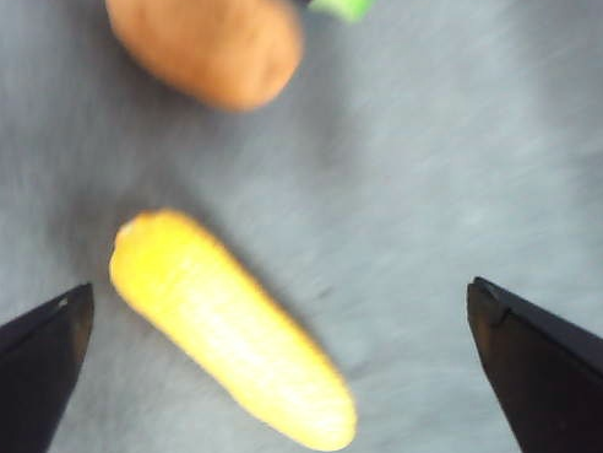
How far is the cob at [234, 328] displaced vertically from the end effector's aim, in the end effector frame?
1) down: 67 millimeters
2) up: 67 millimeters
1)

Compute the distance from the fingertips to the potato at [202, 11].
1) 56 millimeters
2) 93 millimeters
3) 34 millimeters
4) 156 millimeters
4)

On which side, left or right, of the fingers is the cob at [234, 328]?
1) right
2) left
2)

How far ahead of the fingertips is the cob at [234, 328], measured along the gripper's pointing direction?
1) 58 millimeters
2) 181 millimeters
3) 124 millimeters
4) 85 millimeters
4)

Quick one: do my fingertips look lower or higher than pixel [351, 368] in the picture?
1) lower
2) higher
2)

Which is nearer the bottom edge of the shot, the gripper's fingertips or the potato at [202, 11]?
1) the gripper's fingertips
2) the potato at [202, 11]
1)

